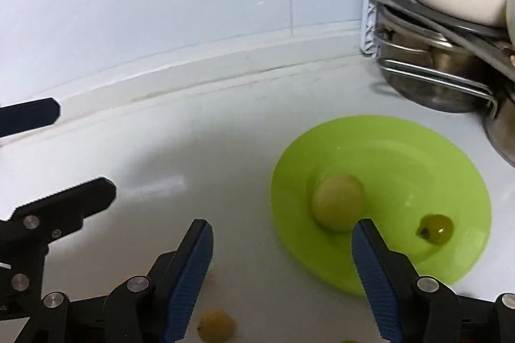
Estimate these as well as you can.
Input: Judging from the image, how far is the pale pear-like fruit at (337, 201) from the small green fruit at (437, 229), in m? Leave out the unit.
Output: 0.092
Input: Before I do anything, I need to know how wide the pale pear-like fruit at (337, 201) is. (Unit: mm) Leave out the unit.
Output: 45
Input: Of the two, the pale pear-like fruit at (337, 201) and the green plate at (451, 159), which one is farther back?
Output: green plate
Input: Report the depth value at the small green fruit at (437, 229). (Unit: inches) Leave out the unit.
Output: 9.0
